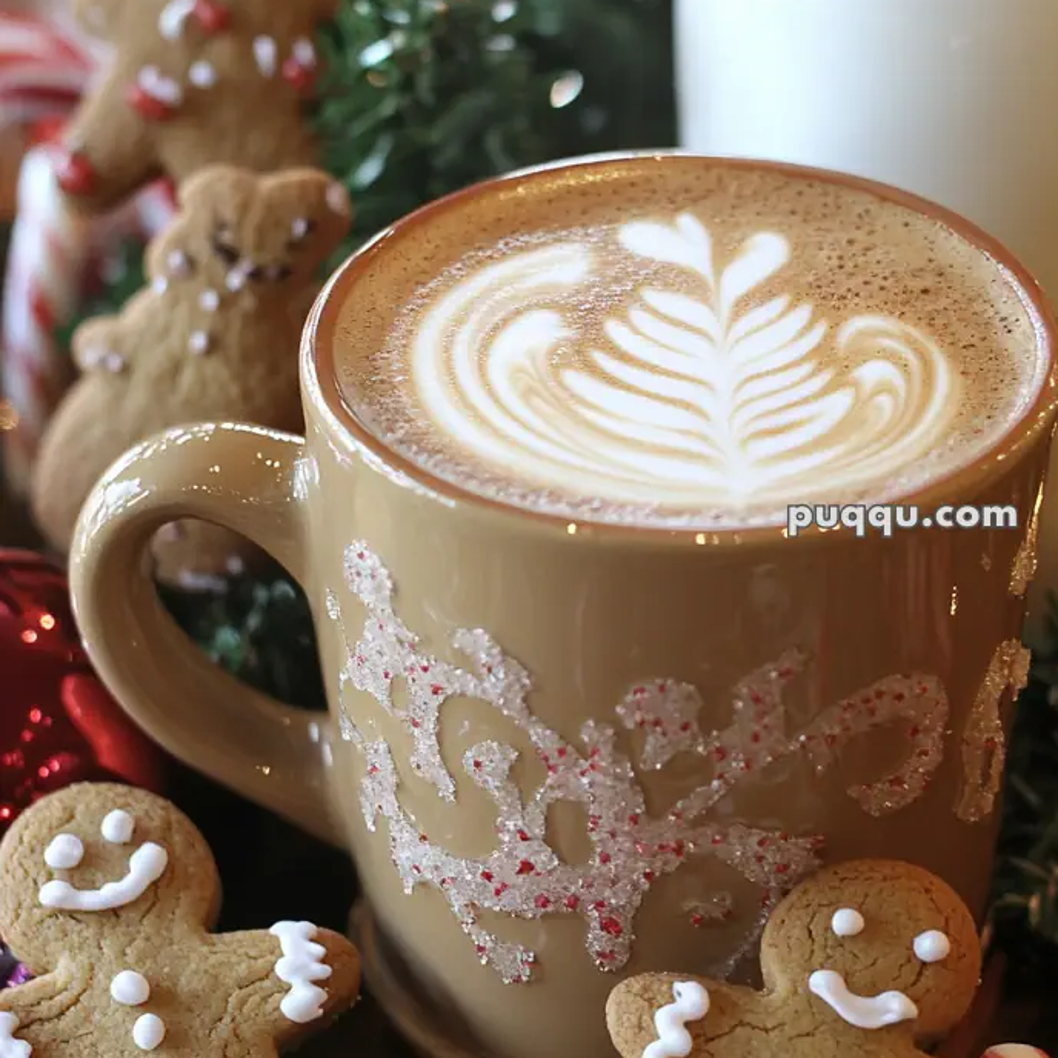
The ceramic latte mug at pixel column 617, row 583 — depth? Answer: 14.6 inches or so.
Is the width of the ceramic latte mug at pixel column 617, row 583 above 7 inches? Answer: No
